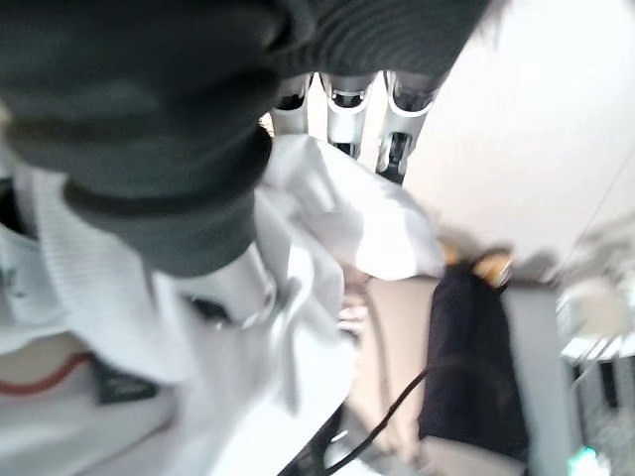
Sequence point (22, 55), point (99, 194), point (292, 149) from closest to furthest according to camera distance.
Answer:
1. point (22, 55)
2. point (99, 194)
3. point (292, 149)

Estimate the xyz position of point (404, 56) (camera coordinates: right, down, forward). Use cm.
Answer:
(2.3, -4.5, 7.2)

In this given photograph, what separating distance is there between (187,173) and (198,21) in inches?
1.27

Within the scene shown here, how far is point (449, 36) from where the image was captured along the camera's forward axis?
69mm

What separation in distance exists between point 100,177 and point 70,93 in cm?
1.6

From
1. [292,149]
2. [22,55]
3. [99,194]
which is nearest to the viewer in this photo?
[22,55]

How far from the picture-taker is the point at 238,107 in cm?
6.4

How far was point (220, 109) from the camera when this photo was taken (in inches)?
2.53

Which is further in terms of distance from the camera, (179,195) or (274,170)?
(274,170)

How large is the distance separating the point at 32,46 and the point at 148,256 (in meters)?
0.052

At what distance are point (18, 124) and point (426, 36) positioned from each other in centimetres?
8.8

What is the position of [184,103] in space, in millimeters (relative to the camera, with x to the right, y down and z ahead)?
(-23, -30, 62)

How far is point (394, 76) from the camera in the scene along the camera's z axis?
108mm

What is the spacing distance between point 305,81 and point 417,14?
0.217 feet

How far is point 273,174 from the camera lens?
0.460 ft

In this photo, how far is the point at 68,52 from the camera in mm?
50

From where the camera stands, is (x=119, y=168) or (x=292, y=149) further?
(x=292, y=149)

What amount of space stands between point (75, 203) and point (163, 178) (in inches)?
0.81

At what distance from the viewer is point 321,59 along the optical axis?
7.0 cm

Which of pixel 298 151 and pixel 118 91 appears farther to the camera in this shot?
pixel 298 151

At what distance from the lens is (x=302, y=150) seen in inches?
5.42

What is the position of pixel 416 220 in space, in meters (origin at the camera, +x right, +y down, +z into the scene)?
(0.053, -0.015, 0.145)

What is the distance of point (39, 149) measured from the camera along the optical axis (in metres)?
0.063
